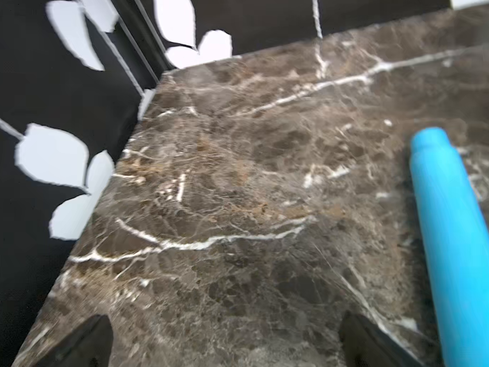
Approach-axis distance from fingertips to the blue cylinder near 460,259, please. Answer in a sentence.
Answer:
To be level with the blue cylinder near 460,259, the gripper must still advance 1.7 inches.
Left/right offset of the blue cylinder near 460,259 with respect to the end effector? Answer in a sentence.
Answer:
The left/right displacement of the blue cylinder near 460,259 relative to the tool tip is 5.4 inches to the right.
